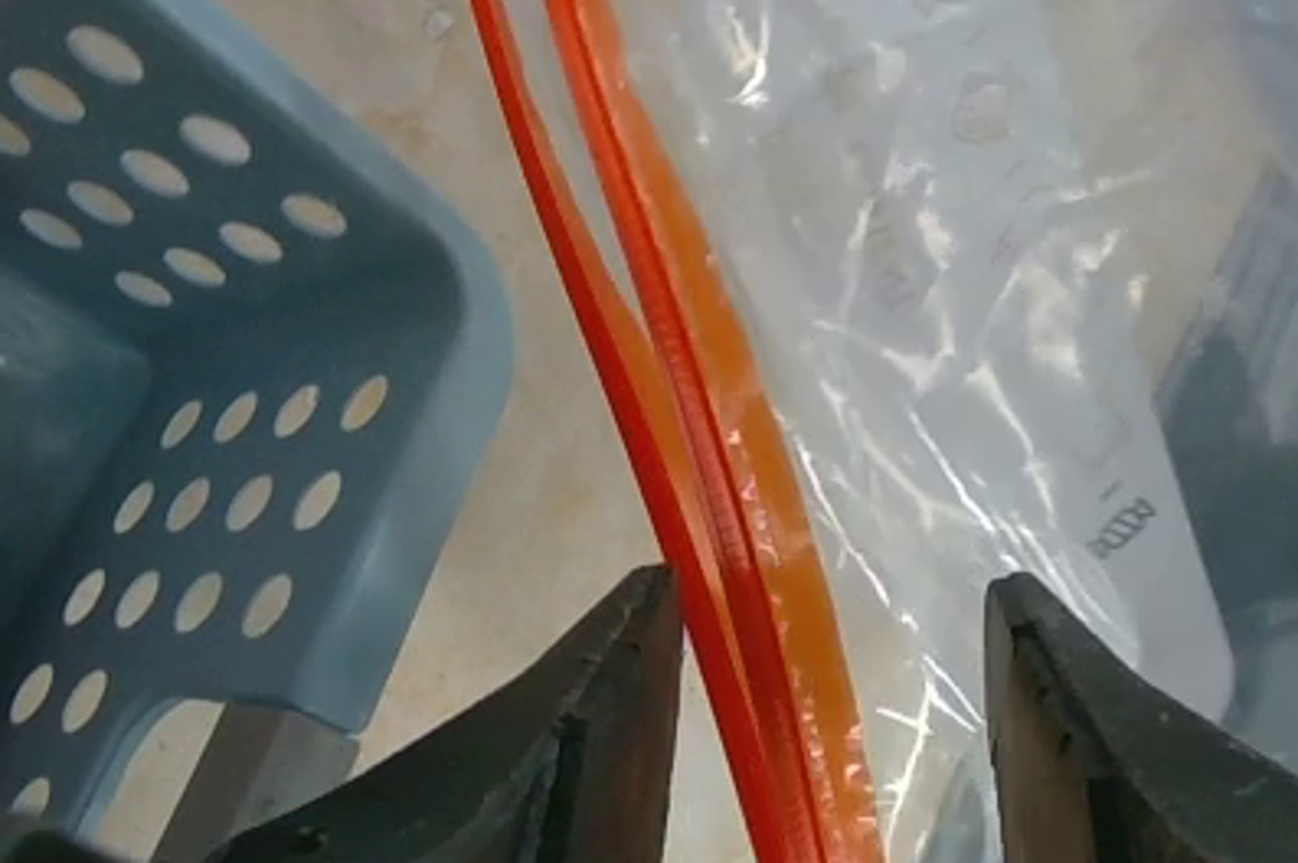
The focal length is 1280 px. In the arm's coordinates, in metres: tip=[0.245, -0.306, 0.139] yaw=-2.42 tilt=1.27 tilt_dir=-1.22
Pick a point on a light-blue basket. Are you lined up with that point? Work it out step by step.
Light-blue basket: pixel (240, 338)
Going straight down, the gripper lands at: (314, 651)
Gap right in the picture ≈ -0.034 m
Gap up in the picture ≈ 0.045 m
Picture right, in the arm's axes = (cos(yaw), sin(yaw)) = (cos(-2.42), sin(-2.42)) = (-0.751, -0.661)
Picture up, in the arm's axes = (-sin(yaw), cos(yaw)) = (0.661, -0.751)
Move = gap right × picture right + gap up × picture up = -0.034 × (-0.751, -0.661) + 0.045 × (0.661, -0.751) = (0.055, -0.011) m
Goal = tip + move = (0.245, -0.306) + (0.055, -0.011) = (0.300, -0.317) m
Distance to move = √(0.055² + (-0.011)²) = 0.056 m
Lined up (within 0.02 m)? 0.056 ≥ 0.02, so no
